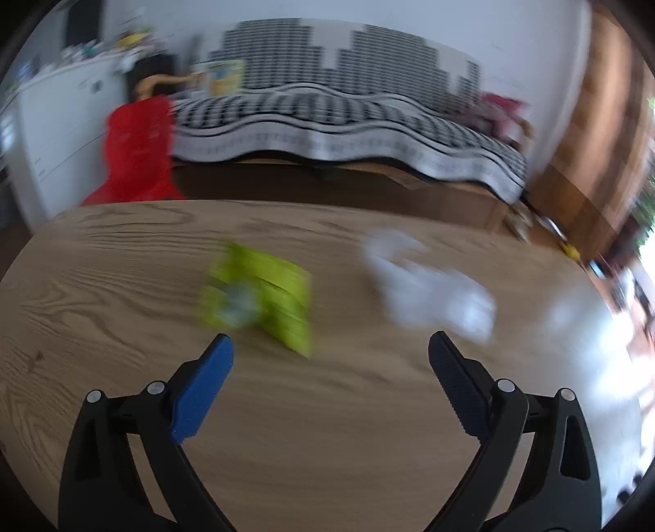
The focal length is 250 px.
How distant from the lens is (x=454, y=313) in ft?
0.740

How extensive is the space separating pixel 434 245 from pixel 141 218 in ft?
1.319

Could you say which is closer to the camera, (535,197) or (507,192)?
(507,192)

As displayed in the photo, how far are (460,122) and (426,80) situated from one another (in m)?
0.316

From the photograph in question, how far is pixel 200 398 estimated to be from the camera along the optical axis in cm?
7.4

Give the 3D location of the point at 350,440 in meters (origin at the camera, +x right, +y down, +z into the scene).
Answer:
(0.015, 0.120, 0.141)

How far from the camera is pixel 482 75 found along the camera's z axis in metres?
0.997

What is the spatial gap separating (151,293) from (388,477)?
0.843 ft

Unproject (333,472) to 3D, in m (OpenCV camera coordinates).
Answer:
(0.003, 0.136, 0.123)

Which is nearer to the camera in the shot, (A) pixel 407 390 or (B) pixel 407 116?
(A) pixel 407 390

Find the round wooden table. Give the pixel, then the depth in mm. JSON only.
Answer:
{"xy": [123, 287], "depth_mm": 201}

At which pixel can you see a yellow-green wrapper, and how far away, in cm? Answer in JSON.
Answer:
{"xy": [262, 299], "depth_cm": 17.2}

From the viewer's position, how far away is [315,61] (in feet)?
3.155

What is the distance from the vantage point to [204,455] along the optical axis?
4.64 inches

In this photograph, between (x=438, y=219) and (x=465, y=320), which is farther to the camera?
(x=438, y=219)

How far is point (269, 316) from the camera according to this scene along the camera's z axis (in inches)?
7.09

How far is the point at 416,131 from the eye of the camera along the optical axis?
74.4 centimetres

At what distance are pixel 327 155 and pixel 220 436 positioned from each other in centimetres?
81.8

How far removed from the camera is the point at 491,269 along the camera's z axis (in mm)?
281
